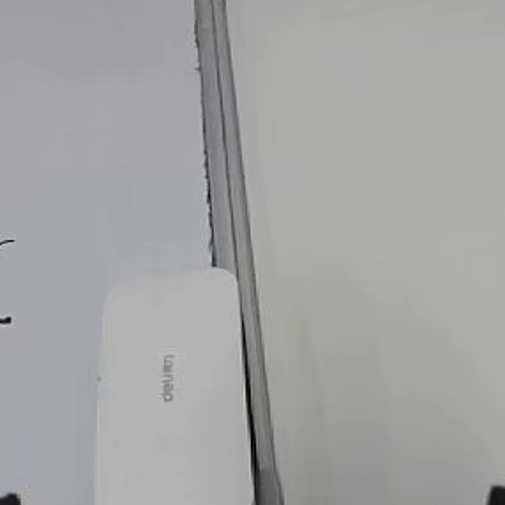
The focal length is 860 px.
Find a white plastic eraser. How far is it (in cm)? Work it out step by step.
Location: (175, 489)
Endpoints: (97, 418), (245, 407)
Apparent size = √((245 − 97)² + (418 − 407)²) = 148 px
True size ≈ 6.0 cm
Depth = focal length × true size / apparent size = 860 × 6.0 / 148 = 34.9 cm
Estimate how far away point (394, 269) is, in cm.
42.5
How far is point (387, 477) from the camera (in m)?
0.362
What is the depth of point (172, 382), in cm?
35.1
